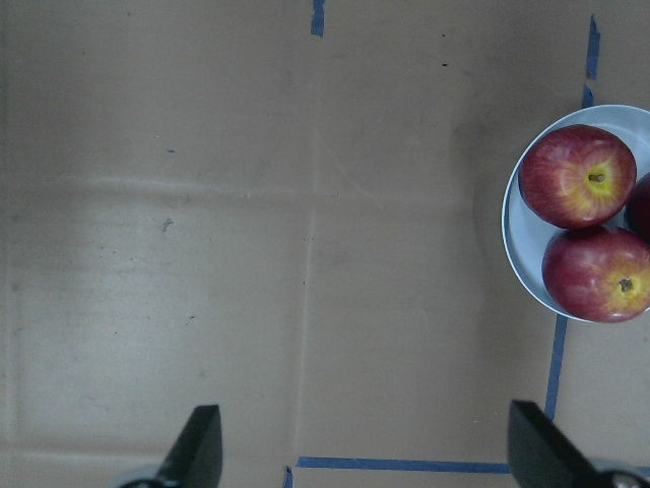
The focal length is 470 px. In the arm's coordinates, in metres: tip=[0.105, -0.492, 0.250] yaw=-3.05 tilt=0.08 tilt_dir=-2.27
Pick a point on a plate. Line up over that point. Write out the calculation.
Plate: at (526, 233)
Where the gripper would land: (326, 298)
Offset right in the image ≈ 0.174 m
Offset up in the image ≈ 0.053 m
Image right, in the arm's axes = (cos(yaw), sin(yaw)) = (cos(-3.05), sin(-3.05)) = (-0.996, -0.091)
Image up, in the arm's axes = (-sin(yaw), cos(yaw)) = (0.091, -0.996)
Move = offset right × image right + offset up × image up = 0.174 × (-0.996, -0.091) + 0.053 × (0.091, -0.996) = (-0.168, -0.069) m
New position = tip + move = (0.105, -0.492) + (-0.168, -0.069) = (-0.063, -0.561) m
Distance to move = √((-0.168)² + (-0.069)²) = 0.182 m
Lined up to begin with (within 0.02 m)? 0.182 ≥ 0.02, so no
